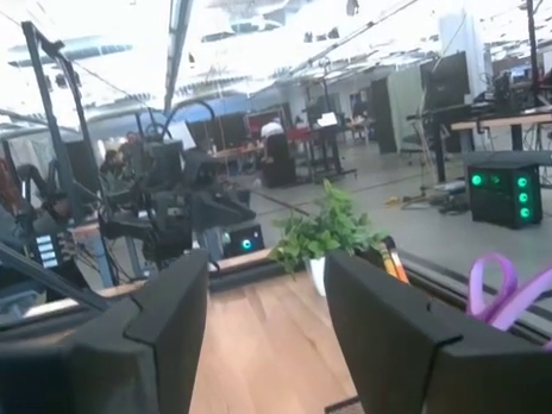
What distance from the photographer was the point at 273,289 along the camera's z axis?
70.7 centimetres

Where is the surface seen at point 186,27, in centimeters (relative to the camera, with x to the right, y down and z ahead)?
(-109.1, -216.2, 454.3)

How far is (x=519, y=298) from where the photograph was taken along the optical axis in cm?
25.1

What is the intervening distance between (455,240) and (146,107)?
3.653m

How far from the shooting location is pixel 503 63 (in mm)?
3793

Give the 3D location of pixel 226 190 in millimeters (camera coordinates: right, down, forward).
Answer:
(-83, -26, 627)

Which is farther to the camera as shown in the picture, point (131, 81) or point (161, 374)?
point (131, 81)

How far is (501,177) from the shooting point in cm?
317.3

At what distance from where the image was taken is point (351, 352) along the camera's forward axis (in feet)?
0.298

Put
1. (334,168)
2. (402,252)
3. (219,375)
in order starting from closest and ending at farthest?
(219,375) → (402,252) → (334,168)

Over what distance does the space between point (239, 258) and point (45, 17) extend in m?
4.604

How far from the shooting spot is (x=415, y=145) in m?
4.617

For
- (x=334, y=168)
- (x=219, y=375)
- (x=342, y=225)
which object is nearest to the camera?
(x=219, y=375)

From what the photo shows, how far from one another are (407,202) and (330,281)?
4.654 m

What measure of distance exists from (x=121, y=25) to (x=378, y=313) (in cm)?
509.5

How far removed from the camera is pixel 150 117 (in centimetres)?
464.6

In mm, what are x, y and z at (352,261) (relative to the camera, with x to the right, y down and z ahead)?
(19, 13, 98)

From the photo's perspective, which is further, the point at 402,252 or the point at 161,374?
the point at 402,252

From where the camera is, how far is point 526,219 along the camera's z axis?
314.3 cm

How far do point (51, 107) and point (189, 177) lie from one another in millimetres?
1934

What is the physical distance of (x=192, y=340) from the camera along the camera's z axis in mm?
86

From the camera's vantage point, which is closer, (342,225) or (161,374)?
(161,374)

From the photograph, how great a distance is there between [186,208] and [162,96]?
4.470m
